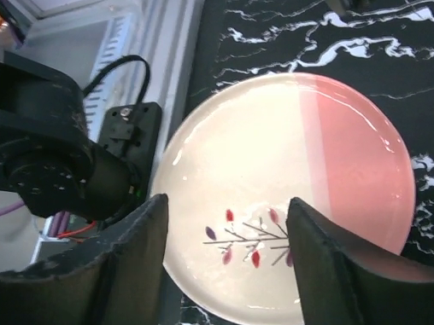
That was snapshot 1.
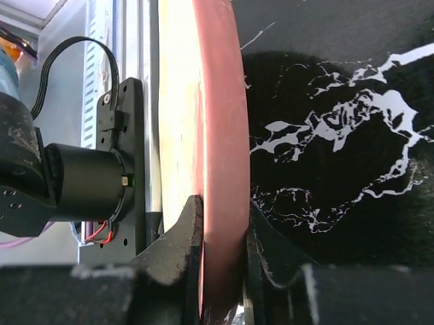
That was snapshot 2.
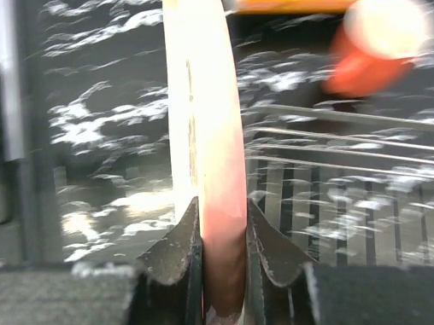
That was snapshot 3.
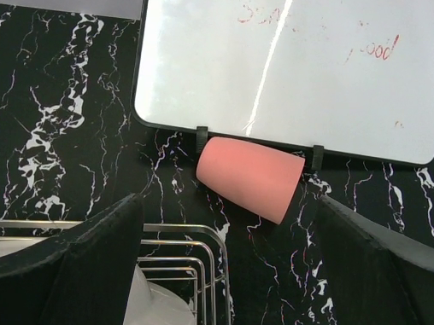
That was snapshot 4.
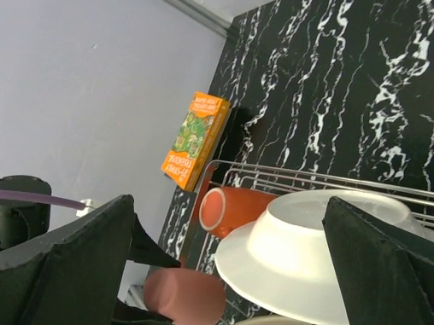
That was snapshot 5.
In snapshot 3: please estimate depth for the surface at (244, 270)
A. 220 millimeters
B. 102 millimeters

B.

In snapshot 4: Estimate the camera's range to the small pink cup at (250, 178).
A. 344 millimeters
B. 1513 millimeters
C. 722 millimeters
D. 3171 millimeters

A.

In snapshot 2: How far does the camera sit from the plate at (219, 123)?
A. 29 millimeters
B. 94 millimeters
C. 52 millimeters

B.

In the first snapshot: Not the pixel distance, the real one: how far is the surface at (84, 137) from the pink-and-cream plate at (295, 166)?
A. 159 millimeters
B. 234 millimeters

A.

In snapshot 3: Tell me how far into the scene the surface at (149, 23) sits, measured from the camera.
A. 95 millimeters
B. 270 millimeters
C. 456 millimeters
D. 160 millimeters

C.

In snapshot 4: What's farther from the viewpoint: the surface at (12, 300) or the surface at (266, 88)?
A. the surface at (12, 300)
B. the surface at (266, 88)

B.

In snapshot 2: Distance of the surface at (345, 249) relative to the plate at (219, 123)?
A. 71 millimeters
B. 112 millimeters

B.

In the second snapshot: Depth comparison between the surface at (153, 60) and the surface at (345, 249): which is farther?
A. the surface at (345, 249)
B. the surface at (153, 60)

B.

